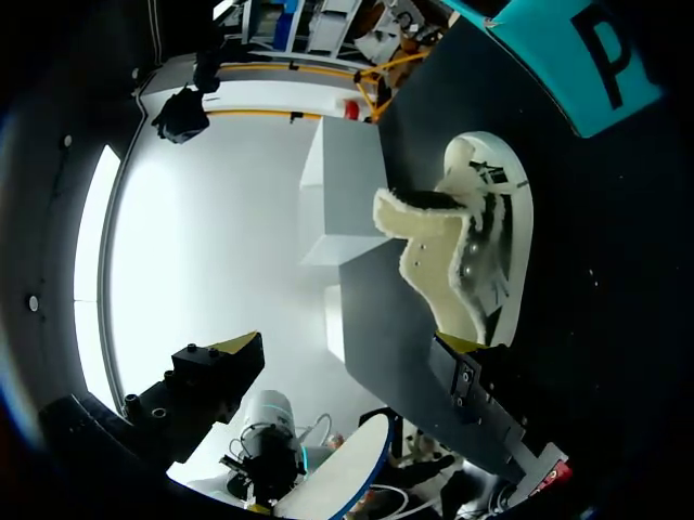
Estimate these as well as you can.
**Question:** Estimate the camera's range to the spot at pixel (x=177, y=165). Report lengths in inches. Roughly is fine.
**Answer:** Somewhere near 56 in.

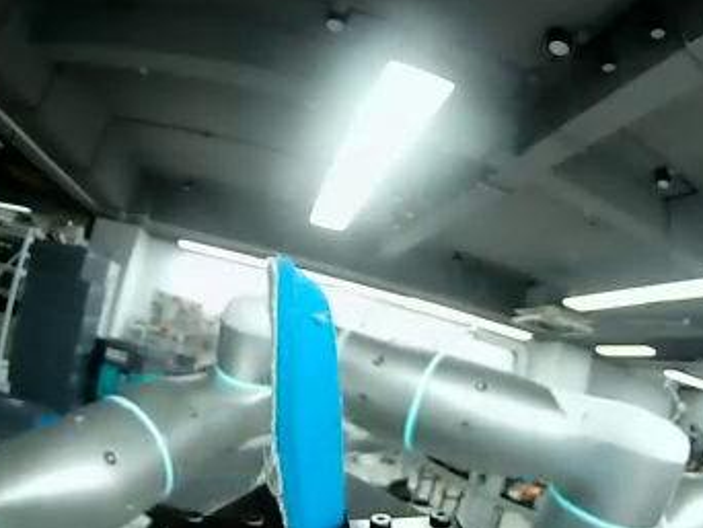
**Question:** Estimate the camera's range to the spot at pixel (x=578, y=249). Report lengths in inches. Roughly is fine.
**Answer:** Somewhere near 143 in.

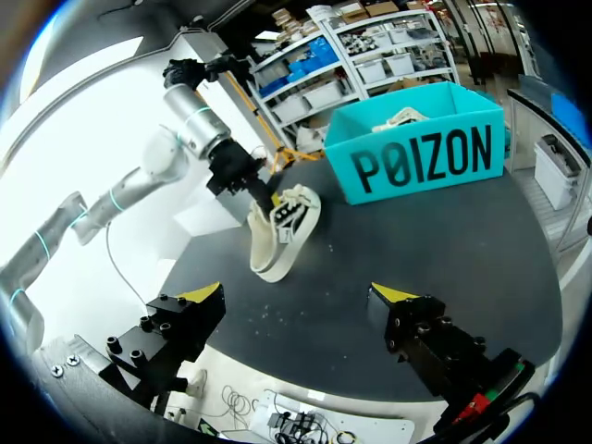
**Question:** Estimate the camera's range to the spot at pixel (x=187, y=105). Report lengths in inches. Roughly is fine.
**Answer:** Somewhere near 12 in.

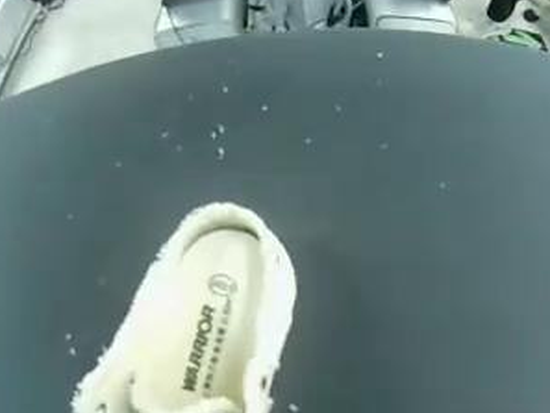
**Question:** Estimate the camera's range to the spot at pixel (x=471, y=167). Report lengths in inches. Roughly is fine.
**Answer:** Somewhere near 10 in.

